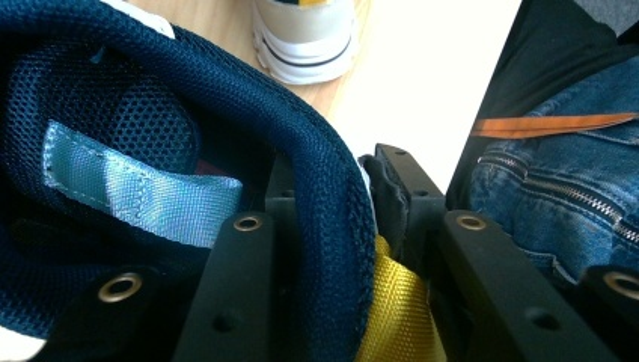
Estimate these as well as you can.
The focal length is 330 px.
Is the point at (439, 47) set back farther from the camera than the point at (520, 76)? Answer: No
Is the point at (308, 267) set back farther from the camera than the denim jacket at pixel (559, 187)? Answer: No
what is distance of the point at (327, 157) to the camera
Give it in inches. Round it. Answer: 3 inches.
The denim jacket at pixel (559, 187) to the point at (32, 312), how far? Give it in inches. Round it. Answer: ~12 inches
